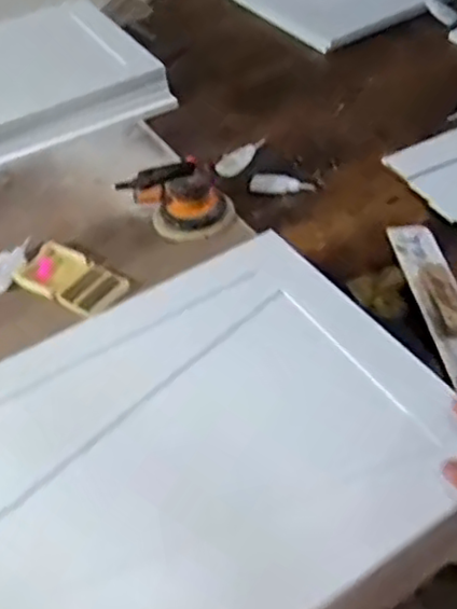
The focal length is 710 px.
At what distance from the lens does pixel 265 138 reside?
3.965 ft

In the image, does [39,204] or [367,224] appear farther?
[39,204]

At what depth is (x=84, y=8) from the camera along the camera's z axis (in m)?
1.463

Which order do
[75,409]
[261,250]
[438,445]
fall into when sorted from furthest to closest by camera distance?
[261,250], [75,409], [438,445]

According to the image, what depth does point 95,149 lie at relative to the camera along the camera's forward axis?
1220mm

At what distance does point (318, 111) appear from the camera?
1202 mm

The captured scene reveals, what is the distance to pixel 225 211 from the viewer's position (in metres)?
1.029

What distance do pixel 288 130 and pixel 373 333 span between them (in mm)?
557

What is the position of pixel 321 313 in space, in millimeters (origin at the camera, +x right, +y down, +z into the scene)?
(101, 8, 774)

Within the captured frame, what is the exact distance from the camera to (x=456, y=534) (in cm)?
59.4

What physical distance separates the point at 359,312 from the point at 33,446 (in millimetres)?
361

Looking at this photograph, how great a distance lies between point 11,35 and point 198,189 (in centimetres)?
73.6

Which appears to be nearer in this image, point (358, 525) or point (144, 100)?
point (358, 525)

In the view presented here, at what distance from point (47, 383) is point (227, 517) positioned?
23.5 centimetres

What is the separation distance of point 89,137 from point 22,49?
36.8cm

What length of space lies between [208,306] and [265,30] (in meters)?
0.948

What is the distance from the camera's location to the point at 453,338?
0.789 meters

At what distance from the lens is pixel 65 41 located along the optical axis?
1391 millimetres

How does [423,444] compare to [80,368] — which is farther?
[80,368]

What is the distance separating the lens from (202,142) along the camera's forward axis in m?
1.280

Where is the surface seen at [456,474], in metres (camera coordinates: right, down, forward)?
(0.191, 0.141, 0.611)

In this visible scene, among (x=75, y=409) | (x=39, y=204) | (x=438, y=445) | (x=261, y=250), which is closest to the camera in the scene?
(x=438, y=445)

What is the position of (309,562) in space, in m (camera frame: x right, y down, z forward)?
(0.075, 0.236, 0.683)
